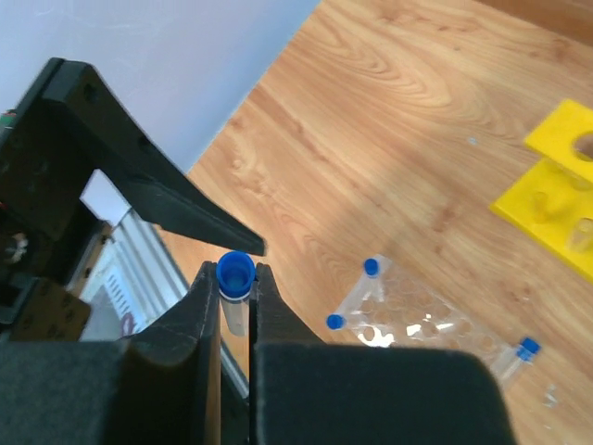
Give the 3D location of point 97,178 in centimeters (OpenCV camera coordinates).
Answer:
(-29.9, -6.6, 57.1)

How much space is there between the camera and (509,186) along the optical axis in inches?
14.98

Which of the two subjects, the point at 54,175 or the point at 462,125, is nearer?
the point at 54,175

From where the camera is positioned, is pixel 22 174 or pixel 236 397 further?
pixel 22 174

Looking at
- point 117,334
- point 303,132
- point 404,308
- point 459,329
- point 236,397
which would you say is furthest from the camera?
point 117,334

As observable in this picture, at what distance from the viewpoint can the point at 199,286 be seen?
4.47 inches

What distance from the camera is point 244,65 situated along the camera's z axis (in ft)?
1.904

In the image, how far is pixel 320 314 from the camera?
1.449ft

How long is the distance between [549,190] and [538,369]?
147 millimetres

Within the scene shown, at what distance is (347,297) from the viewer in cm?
40.1

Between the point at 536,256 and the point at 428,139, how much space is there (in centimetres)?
14.9

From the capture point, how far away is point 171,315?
0.092m

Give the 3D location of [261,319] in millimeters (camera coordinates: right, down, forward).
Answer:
(-8, 22, 90)

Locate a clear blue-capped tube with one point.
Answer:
(235,313)

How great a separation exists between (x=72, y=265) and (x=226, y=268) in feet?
0.377

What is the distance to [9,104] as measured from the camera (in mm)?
428

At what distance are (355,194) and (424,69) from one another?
0.153m

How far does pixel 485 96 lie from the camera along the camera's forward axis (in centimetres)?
40.7
